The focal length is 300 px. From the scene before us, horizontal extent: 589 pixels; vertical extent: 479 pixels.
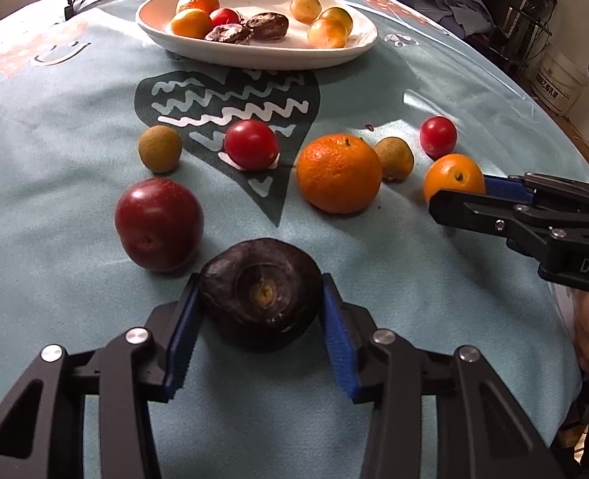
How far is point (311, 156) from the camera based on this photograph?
5.55 inches

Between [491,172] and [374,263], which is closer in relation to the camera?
[374,263]

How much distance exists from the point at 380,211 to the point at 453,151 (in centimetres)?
10.0

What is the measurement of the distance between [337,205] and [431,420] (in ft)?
0.38

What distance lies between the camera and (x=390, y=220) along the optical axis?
16.1cm

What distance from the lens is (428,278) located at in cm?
14.8

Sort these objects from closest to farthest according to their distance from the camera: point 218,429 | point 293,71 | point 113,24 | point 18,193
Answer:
point 218,429 < point 18,193 < point 293,71 < point 113,24

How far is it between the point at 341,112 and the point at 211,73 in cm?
11.0

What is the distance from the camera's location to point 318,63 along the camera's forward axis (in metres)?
0.20

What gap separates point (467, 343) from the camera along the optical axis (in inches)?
5.15

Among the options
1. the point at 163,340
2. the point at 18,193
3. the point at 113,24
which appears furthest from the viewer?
the point at 113,24

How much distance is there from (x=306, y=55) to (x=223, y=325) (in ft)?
0.62

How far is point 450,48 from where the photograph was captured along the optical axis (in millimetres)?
340

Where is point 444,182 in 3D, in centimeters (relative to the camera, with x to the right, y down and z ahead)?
(8.3, -2.9, 14.7)

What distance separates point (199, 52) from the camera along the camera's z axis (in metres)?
0.18

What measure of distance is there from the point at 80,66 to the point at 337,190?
0.886 ft

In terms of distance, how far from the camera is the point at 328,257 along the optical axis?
144mm

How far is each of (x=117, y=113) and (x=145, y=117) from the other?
0.03m

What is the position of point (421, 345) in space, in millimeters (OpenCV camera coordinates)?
(61, 52, 128)

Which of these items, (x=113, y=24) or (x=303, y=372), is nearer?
(x=303, y=372)

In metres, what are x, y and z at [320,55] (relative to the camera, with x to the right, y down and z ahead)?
(0.023, -0.136, 0.192)

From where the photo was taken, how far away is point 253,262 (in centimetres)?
11.0

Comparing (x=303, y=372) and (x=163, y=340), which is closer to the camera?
(x=163, y=340)
